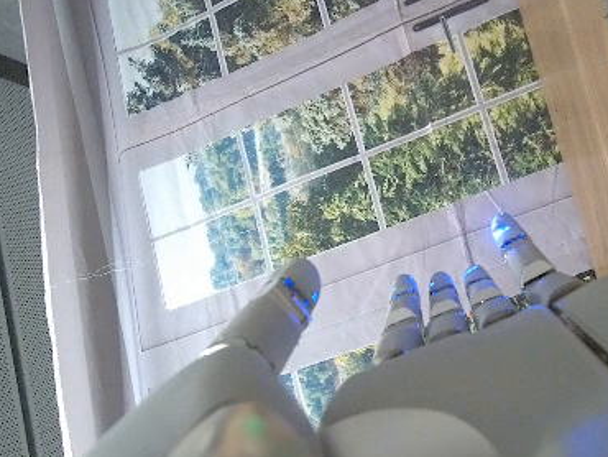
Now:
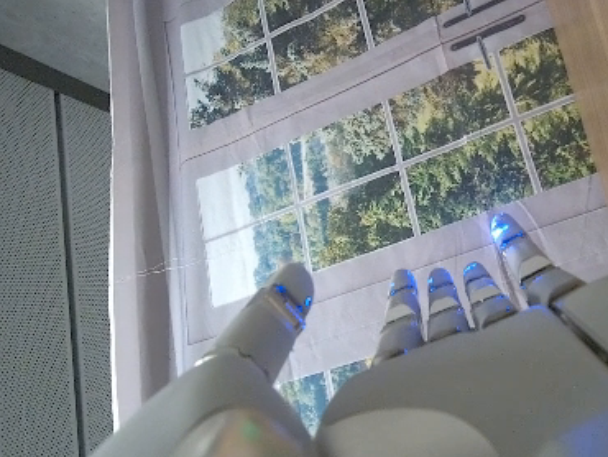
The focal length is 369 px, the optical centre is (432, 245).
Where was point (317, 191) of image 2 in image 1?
[275, 183]
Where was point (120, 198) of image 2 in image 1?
[51, 194]
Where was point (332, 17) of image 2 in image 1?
out of view
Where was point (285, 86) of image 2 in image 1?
[233, 67]
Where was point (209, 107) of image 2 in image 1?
[148, 90]
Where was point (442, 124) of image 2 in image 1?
[406, 110]
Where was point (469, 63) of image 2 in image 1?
[432, 45]
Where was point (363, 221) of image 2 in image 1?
[326, 214]
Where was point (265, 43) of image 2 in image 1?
[208, 18]
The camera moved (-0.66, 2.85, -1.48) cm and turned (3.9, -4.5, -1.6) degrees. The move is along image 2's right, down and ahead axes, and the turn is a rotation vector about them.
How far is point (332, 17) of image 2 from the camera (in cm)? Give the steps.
Same point in image 1: out of view, so can't triangulate
Depth by eye ≈ 68.2 cm
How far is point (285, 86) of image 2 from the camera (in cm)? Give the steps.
Same point in image 1: (233, 67)
Lens distortion: small, but non-square pixels can throw off triangulation
Depth by eye ≈ 68.6 cm
